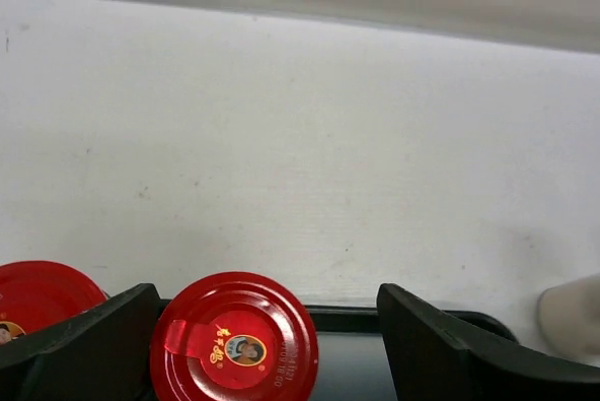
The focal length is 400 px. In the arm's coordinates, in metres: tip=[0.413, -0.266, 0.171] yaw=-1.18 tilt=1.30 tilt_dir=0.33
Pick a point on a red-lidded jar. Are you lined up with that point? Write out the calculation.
Red-lidded jar: at (233, 355)
Spot straight below the gripper: (260, 303)
Gap right in the picture ≈ -0.011 m
Gap up in the picture ≈ -0.021 m
Picture right, in the arm's axes = (cos(yaw), sin(yaw)) = (cos(-1.18), sin(-1.18)) = (0.381, -0.925)
Picture up, in the arm's axes = (-sin(yaw), cos(yaw)) = (0.925, 0.381)
Move = gap right × picture right + gap up × picture up = -0.011 × (0.381, -0.925) + (-0.021) × (0.925, 0.381) = (-0.024, 0.002) m
Goal = tip + move = (0.413, -0.266) + (-0.024, 0.002) = (0.389, -0.264) m
Length of the move = √((-0.024)² + 0.002²) = 0.024 m
Lined up (within 0.02 m)? 0.024 ≥ 0.02, so no
